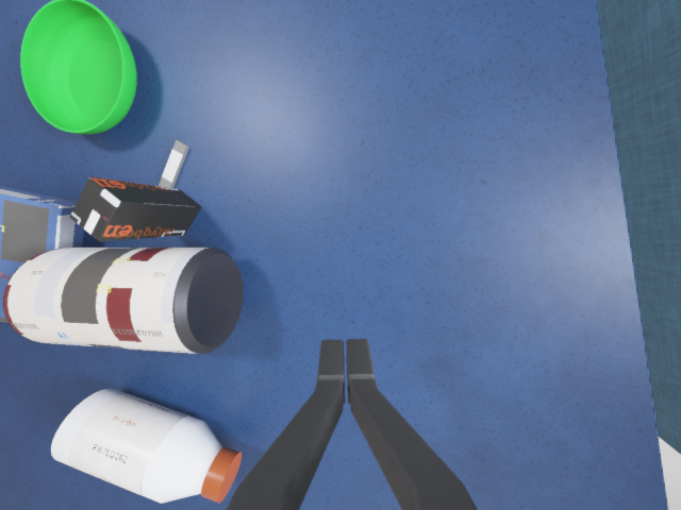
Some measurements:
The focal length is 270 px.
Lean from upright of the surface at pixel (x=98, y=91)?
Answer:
90 deg
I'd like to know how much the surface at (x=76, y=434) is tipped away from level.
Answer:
34 deg
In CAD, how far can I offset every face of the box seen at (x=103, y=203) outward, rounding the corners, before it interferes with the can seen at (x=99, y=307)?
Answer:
0.7cm
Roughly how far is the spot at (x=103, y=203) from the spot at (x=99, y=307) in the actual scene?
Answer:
5.7cm
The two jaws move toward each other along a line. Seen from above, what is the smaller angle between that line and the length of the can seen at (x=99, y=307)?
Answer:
1 deg
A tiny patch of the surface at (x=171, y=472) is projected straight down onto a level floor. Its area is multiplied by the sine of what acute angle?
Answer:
50 deg
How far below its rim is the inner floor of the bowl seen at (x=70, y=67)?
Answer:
1.9cm
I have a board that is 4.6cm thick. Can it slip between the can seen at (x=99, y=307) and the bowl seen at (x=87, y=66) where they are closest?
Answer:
yes
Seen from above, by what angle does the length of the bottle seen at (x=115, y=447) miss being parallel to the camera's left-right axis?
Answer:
13 deg
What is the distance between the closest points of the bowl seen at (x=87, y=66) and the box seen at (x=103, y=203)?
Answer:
5.5cm
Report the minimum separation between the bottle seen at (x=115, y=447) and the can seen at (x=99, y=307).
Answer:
5.0cm
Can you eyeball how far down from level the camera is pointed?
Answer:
78 deg
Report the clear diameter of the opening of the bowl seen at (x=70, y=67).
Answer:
8.0cm
